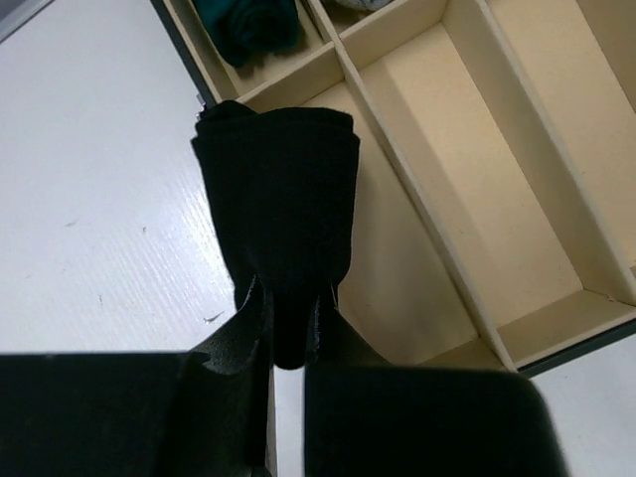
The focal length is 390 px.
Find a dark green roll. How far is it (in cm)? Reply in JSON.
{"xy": [243, 29], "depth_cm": 18.2}
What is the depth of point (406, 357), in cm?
21.9
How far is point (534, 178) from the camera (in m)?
0.194
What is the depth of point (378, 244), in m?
0.217
